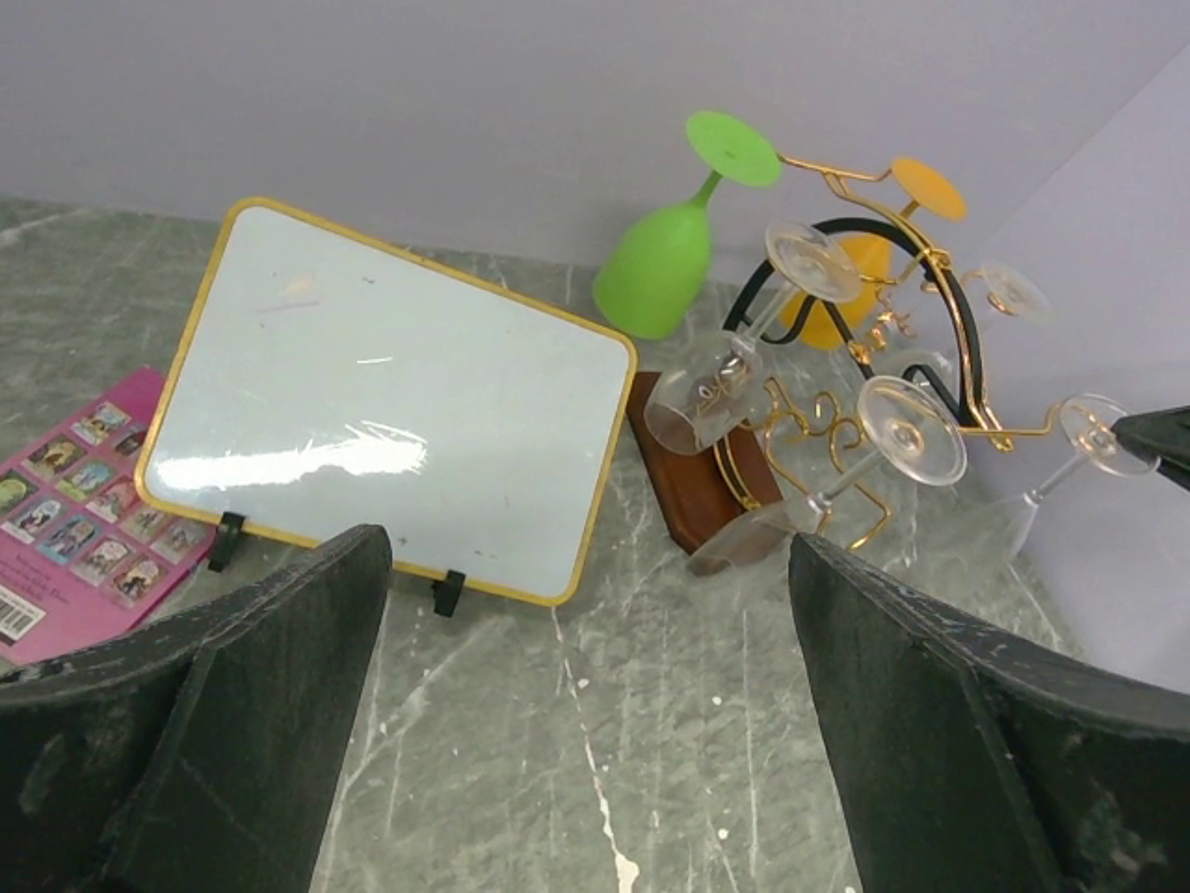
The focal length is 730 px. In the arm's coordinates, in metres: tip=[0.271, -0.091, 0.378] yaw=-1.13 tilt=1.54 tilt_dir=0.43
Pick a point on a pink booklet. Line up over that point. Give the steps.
Pink booklet: at (93, 557)
Going straight down, the gripper lands at: (347, 846)
Offset right in the image ≈ -0.185 m
Offset up in the image ≈ 0.142 m
Image right, in the arm's axes = (cos(yaw), sin(yaw)) = (cos(-1.13), sin(-1.13)) = (0.427, -0.904)
Image up, in the arm's axes = (-sin(yaw), cos(yaw)) = (0.904, 0.427)
Move = offset right × image right + offset up × image up = -0.185 × (0.427, -0.904) + 0.142 × (0.904, 0.427) = (0.049, 0.228) m
New position = tip + move = (0.271, -0.091) + (0.049, 0.228) = (0.320, 0.137) m
Distance to move = √(0.049² + 0.228²) = 0.233 m
Lined up before the move (within 0.02 m)? 0.233 ≥ 0.02, so no
